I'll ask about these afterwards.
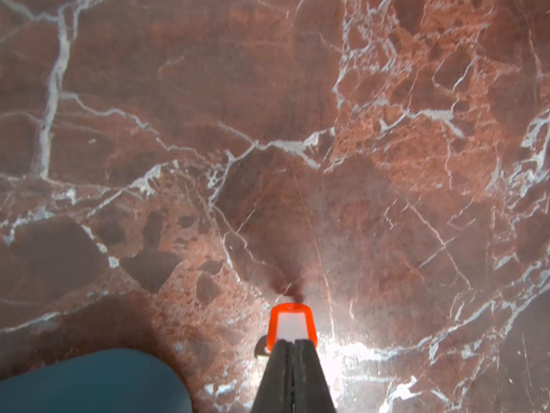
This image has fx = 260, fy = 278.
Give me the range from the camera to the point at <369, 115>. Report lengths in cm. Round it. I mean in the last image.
15 centimeters.

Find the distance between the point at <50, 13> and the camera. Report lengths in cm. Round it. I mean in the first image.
14 centimeters.

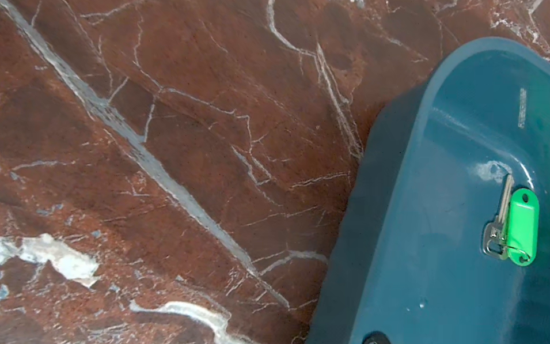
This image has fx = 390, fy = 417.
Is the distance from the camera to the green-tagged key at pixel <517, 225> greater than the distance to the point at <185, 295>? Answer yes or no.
Yes.

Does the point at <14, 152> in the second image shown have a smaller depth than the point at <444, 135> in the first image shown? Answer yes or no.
No.

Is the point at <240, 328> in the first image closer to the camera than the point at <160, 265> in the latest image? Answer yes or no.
Yes.

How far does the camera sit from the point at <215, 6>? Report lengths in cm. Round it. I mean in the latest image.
20 centimeters.

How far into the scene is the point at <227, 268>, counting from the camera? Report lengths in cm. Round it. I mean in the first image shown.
15 centimeters.

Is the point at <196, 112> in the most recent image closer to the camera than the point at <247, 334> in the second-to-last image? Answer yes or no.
No.

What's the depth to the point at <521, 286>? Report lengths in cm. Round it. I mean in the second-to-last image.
15 centimeters.

